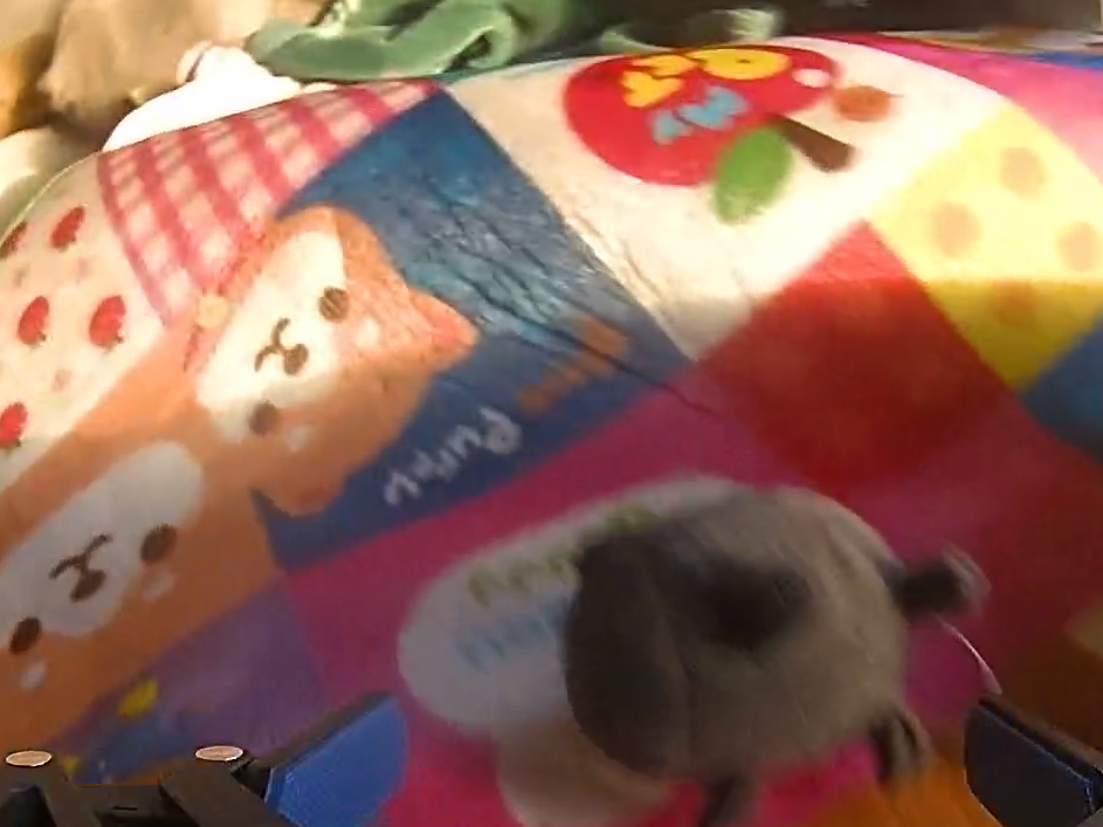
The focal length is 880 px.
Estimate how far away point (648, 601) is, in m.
0.186
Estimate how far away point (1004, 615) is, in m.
0.262
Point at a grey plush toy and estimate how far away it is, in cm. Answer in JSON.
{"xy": [735, 638], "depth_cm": 18.1}
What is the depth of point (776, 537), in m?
0.190
